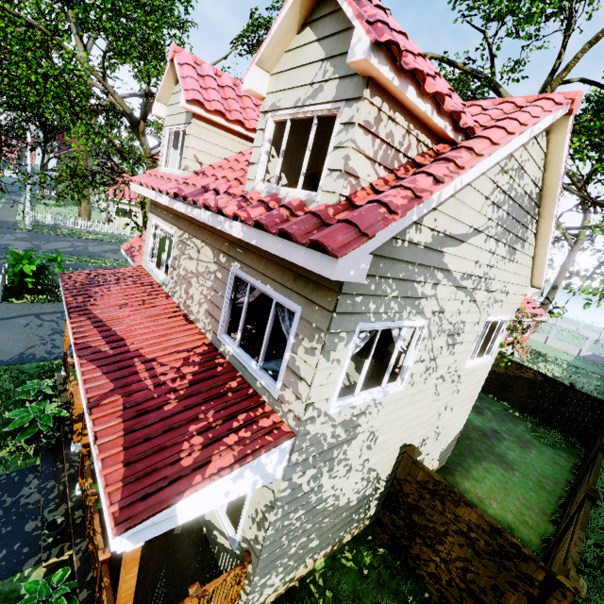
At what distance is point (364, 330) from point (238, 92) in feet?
23.3

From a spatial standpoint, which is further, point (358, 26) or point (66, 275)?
point (66, 275)

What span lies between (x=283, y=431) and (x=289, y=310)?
164 centimetres

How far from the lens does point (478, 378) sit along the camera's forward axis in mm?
8906

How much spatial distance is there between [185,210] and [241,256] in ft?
5.30

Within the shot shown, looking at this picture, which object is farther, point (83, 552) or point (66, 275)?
point (66, 275)

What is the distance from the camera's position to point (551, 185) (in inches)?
243

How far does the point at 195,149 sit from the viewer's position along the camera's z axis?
6957 millimetres

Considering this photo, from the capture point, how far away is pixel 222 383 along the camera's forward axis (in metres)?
4.71

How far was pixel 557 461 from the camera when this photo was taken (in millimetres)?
12203

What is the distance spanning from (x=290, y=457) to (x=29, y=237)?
98.1ft

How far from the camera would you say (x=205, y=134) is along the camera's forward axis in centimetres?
696

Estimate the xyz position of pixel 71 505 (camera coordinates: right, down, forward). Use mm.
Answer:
(-4375, 3856, 5727)

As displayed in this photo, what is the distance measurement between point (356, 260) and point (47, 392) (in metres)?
9.70

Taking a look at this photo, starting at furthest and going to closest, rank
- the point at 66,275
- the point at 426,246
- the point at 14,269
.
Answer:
the point at 14,269 → the point at 66,275 → the point at 426,246

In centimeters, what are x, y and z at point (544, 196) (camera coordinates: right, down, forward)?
(518, -225, 646)

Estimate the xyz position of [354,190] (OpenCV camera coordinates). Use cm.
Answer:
(63, -134, 362)

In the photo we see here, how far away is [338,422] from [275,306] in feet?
6.51

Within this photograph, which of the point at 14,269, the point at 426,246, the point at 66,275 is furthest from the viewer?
the point at 14,269

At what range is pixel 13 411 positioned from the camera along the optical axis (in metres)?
7.31

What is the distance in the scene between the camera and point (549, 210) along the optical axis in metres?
6.61

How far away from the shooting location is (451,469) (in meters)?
10.1

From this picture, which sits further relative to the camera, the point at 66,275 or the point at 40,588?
the point at 66,275
